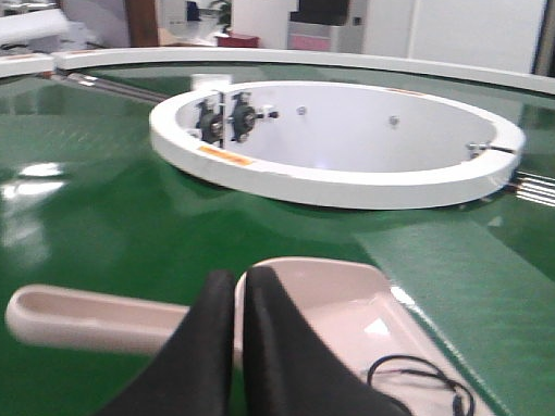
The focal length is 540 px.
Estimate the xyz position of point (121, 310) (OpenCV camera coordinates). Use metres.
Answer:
(-0.086, 0.056, 0.296)

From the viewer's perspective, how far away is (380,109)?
45.67 inches

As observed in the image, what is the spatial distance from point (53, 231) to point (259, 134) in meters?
0.66

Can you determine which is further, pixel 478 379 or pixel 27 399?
pixel 478 379

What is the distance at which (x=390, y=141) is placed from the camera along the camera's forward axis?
116.0cm

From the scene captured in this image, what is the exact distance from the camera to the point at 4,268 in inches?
18.48

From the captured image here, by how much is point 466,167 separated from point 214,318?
2.174 feet

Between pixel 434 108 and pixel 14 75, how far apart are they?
94.1cm

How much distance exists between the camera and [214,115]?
3.234 ft

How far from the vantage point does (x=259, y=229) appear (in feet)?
1.90

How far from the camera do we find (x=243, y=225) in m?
0.58

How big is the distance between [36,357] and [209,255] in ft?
0.62

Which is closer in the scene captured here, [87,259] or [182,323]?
[182,323]

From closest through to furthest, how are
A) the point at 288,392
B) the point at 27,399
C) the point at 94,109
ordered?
1. the point at 288,392
2. the point at 27,399
3. the point at 94,109

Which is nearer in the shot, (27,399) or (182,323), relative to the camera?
(182,323)

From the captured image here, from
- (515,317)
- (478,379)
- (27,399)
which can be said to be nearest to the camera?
(27,399)

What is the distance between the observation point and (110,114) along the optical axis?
96.1 centimetres

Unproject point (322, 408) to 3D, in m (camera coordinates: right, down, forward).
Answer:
(0.005, 0.025, 0.069)

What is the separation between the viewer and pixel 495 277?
0.53m

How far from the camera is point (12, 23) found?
5.239 feet

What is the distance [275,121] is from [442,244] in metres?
0.64

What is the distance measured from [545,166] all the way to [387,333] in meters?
0.57

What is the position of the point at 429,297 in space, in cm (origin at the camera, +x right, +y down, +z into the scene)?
(13.1, 7.7, 48.8)
